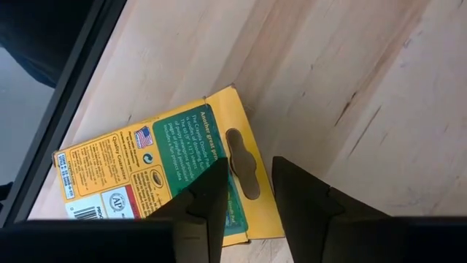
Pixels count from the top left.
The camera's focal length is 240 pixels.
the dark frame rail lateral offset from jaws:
111 millimeters to the left
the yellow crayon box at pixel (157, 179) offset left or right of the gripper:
48 millimeters to the left
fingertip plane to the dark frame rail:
45 millimeters
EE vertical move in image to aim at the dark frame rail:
up
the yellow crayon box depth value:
116 millimeters
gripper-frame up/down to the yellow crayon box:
7 millimeters down
